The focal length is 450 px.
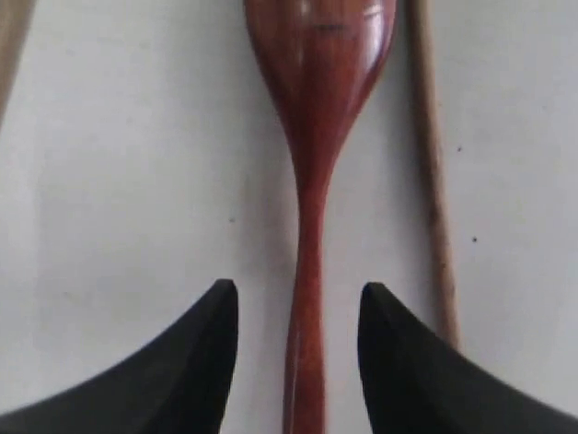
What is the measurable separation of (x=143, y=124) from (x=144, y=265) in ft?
0.14

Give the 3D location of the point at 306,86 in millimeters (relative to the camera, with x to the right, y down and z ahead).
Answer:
(4, -33, 114)

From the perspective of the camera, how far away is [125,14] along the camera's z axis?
11.1 cm

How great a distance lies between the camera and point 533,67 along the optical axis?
14.3 cm

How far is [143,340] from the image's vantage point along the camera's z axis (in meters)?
0.14

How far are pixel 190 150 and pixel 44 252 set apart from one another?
0.162ft

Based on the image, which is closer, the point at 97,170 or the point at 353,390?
the point at 97,170

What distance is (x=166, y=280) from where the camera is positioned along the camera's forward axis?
0.455ft

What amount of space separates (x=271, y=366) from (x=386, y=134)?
0.284 ft

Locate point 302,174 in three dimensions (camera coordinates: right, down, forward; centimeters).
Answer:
(0.4, -1.2, 12.6)

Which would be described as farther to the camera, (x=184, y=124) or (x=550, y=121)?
(x=550, y=121)

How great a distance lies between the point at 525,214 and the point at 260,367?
0.11 m

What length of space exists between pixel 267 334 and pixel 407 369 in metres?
0.08

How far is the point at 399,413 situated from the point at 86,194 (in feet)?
0.31

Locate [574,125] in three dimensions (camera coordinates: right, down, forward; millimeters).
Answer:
(97, -31, 154)

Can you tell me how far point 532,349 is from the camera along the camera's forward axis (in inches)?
7.35

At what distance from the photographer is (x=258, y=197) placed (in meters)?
0.14

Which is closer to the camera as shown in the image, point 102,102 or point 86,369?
point 102,102

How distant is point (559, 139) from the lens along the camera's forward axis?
15.5 centimetres

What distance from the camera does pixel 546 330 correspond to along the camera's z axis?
18.5cm

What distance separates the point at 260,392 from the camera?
0.528 feet
